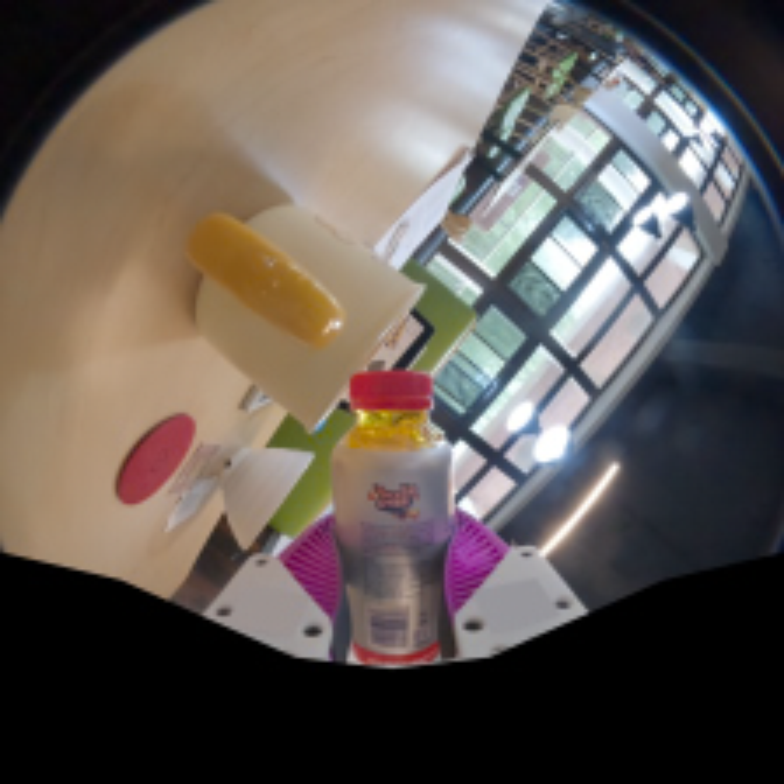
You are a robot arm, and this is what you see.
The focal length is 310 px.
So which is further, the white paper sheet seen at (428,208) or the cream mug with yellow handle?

white paper sheet

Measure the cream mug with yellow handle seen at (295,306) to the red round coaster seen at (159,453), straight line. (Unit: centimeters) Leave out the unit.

17.5

